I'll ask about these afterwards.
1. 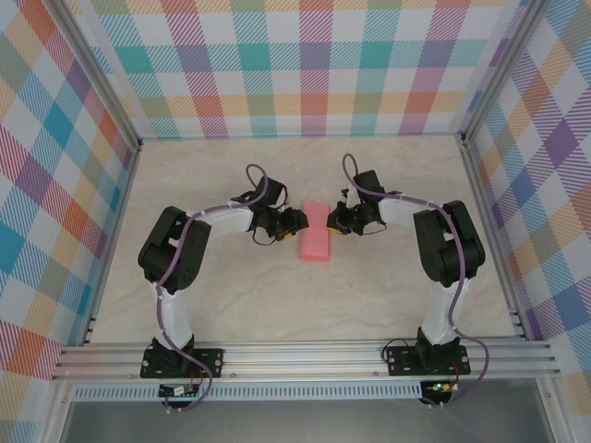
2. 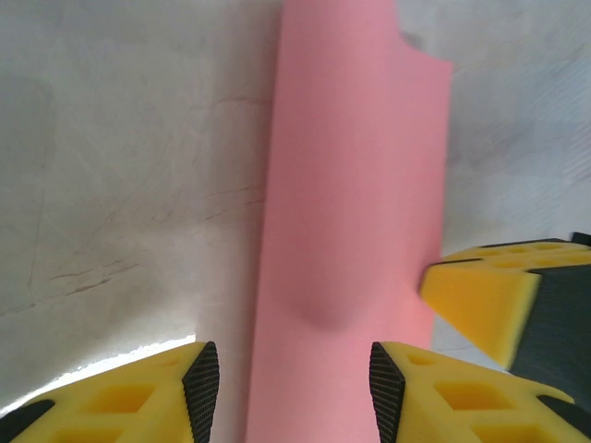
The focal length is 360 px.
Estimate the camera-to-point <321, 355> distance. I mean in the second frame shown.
~14 cm
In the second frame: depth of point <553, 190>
~31 cm
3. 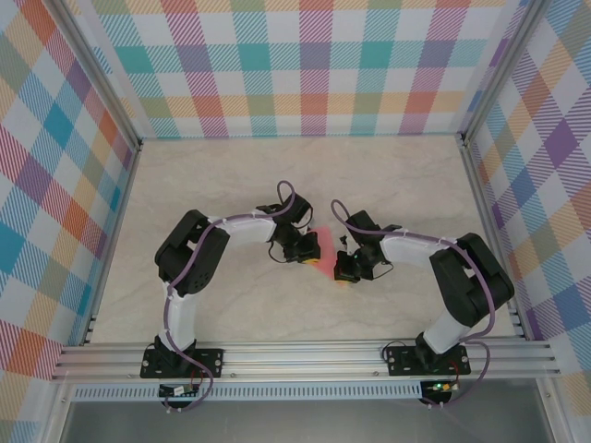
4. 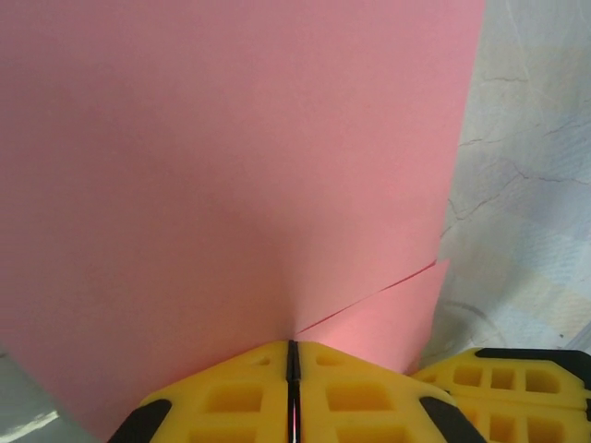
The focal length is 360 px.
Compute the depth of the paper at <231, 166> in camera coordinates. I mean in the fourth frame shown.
~6 cm
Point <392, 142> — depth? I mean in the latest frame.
~8 cm
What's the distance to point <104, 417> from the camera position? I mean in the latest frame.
~7 cm
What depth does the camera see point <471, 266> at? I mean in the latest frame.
~14 cm
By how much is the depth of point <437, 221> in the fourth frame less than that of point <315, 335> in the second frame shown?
3 cm
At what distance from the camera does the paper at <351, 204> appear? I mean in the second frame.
~14 cm
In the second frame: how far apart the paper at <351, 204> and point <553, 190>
~27 cm
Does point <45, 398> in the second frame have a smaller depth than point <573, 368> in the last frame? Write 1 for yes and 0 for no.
1
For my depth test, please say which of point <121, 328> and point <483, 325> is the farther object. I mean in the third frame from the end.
Point <483, 325>
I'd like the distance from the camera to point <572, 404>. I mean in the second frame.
~6 cm
